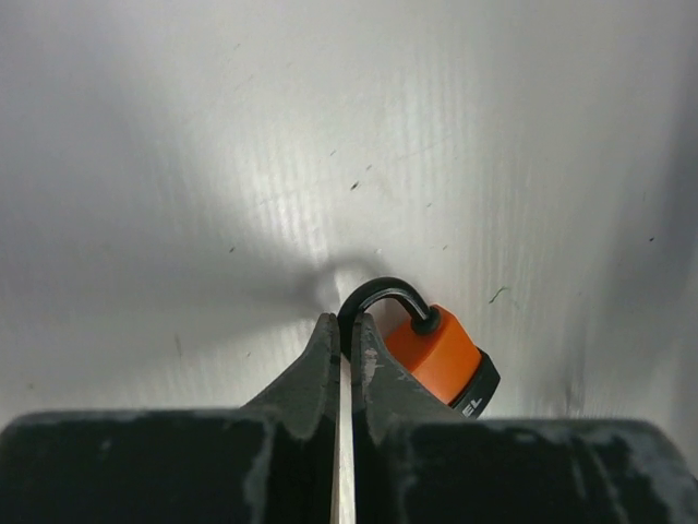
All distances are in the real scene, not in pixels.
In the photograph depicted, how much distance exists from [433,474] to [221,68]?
116 millimetres

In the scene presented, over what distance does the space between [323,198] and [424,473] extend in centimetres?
11.8

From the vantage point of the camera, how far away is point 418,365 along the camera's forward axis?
15.3 centimetres

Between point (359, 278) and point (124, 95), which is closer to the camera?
point (124, 95)

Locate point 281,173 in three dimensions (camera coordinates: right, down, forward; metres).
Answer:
(-0.019, -0.026, 0.136)

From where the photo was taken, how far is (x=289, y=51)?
126 mm

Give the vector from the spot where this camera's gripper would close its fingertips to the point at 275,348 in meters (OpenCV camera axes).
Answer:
(-0.024, 0.009, 0.005)

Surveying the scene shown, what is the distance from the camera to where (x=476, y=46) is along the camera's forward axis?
0.150m

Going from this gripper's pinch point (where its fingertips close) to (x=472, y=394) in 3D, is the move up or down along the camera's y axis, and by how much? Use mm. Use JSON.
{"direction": "down", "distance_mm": 28}

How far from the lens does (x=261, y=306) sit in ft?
0.482

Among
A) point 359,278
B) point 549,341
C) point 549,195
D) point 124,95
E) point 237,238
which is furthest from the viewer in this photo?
point 549,341

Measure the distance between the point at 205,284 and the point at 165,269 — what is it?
0.012m

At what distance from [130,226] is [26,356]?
0.142 feet

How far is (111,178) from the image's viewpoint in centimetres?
11.8

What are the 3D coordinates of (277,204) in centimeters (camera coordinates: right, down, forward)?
(-2.1, -1.7, 13.9)

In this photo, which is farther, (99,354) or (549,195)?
(549,195)

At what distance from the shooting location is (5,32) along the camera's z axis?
0.330ft

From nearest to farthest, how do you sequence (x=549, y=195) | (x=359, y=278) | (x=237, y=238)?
(x=237, y=238) < (x=359, y=278) < (x=549, y=195)

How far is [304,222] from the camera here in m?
0.144

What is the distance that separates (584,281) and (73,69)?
8.07 inches

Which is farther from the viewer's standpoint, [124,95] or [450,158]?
[450,158]

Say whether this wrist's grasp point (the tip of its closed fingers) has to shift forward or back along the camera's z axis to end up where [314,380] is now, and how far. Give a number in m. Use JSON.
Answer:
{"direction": "back", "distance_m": 0.056}

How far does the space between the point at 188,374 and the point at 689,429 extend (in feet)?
1.089

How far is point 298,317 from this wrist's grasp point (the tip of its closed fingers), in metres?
0.017

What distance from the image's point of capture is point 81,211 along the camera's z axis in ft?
0.385

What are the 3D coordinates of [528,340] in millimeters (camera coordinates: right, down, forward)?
(80, 35, 208)

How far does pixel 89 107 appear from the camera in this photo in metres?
0.111
